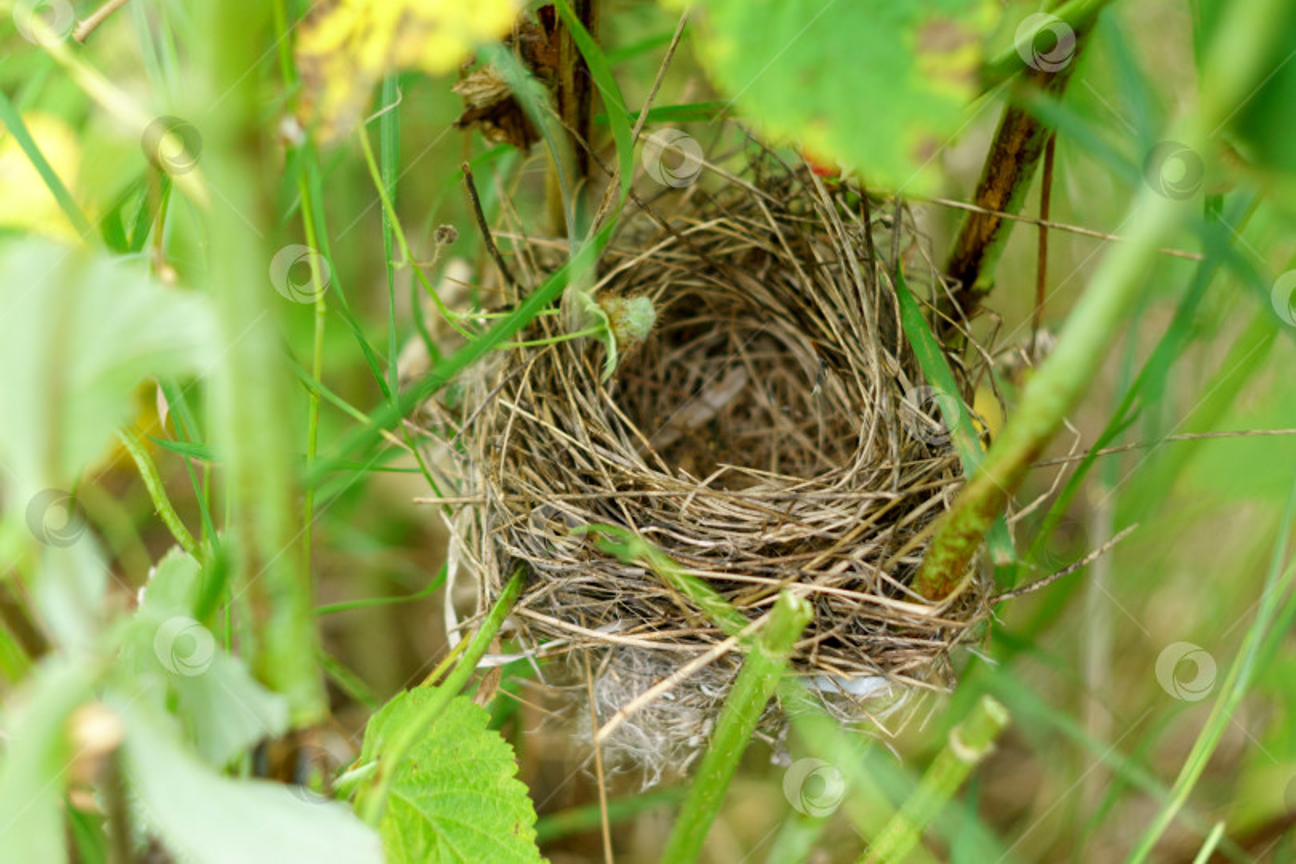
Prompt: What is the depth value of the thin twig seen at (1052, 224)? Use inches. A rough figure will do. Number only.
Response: 9

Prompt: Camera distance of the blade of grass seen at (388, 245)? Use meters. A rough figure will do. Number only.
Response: 0.22

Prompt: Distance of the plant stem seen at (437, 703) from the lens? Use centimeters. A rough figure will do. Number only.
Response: 19

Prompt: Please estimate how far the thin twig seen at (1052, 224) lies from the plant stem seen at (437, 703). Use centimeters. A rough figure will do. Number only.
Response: 15

